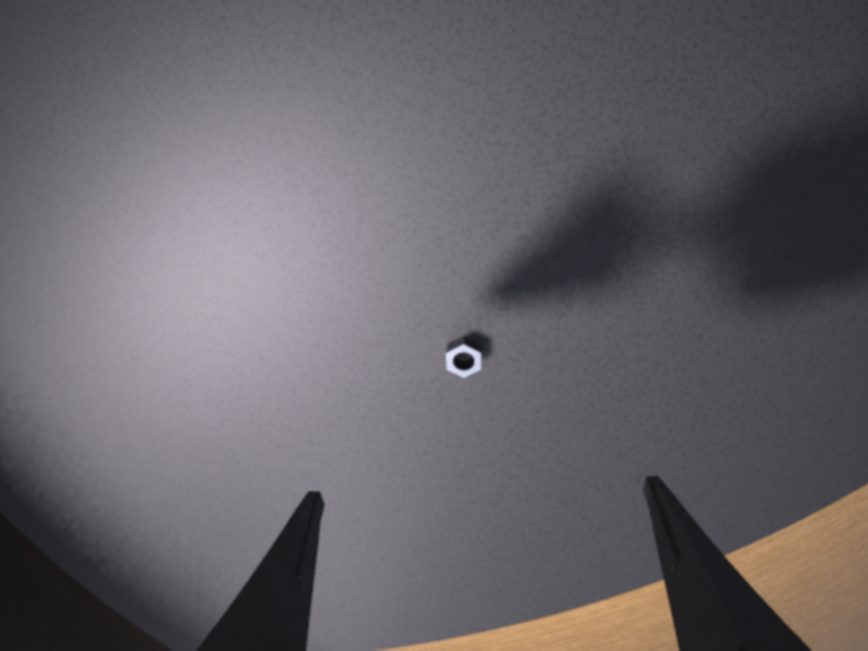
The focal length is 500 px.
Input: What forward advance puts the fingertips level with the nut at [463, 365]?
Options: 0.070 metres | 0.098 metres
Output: 0.070 metres
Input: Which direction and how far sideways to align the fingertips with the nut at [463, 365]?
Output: Left by 0.005 metres
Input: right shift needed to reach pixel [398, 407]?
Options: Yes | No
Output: No
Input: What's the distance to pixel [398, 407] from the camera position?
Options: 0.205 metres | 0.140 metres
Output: 0.205 metres
